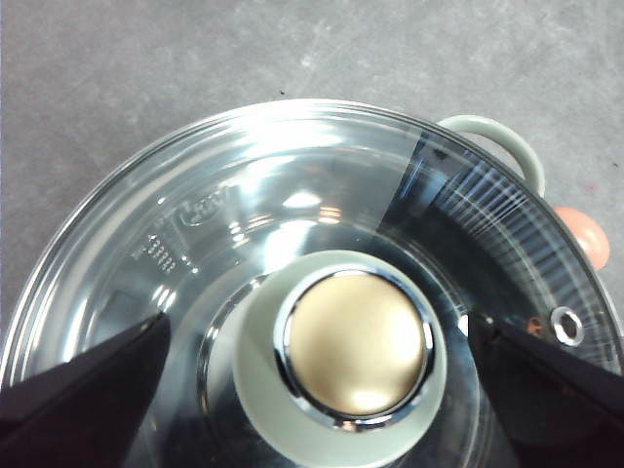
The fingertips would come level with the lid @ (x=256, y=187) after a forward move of 11.0 centimeters.
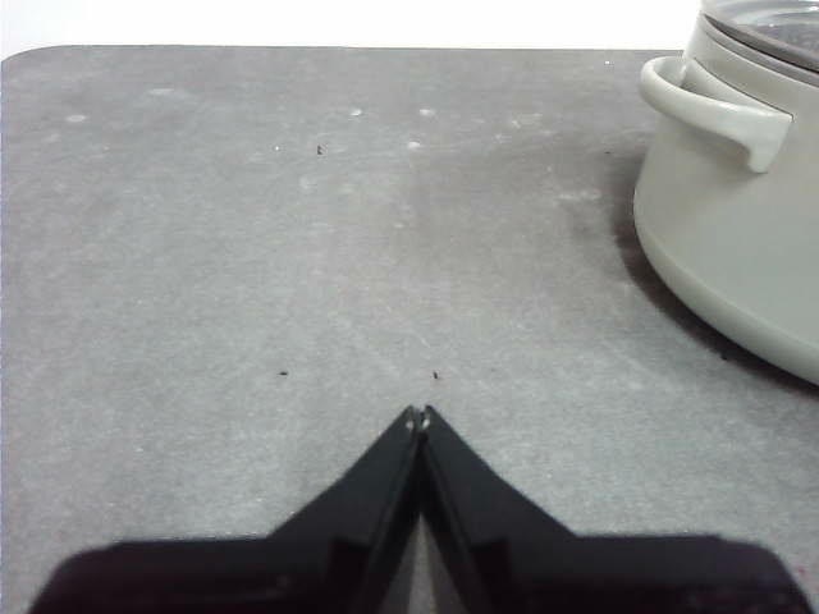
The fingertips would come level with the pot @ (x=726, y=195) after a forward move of 14.1 centimeters.
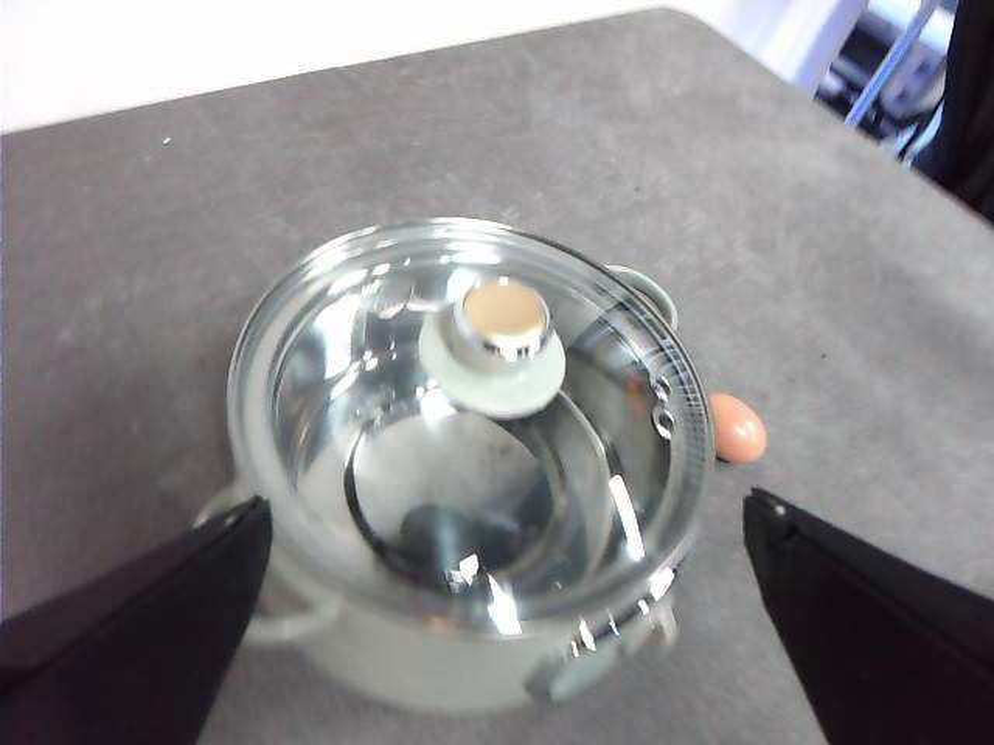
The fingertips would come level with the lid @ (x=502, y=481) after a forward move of 27.4 centimeters.
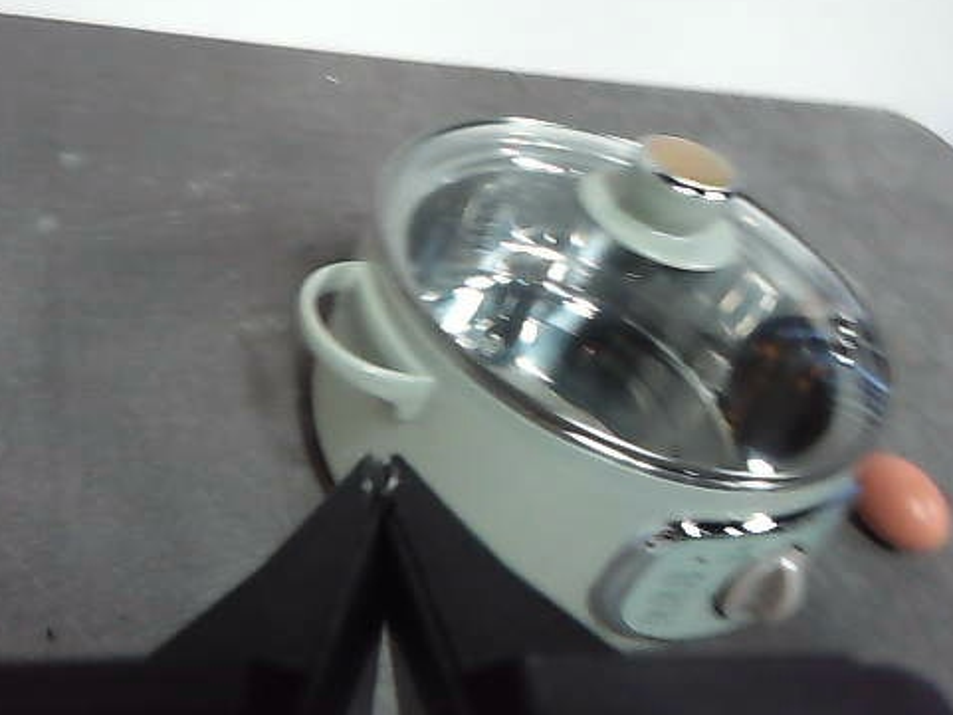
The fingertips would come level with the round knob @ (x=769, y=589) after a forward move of 16.8 centimeters.
